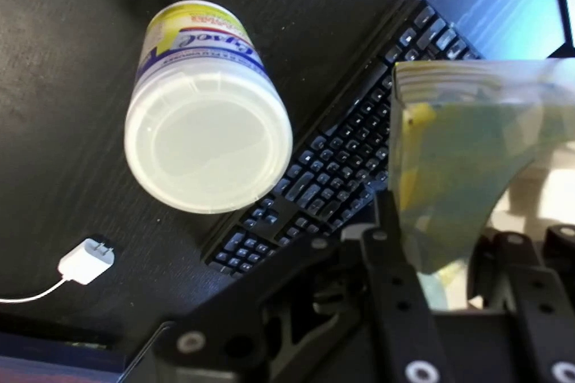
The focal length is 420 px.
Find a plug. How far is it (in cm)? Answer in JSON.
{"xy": [87, 260], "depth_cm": 50.9}
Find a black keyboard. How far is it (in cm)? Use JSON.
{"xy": [334, 176], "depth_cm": 53.4}
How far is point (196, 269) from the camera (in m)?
0.604
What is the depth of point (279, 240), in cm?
56.8
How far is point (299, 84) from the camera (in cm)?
49.0
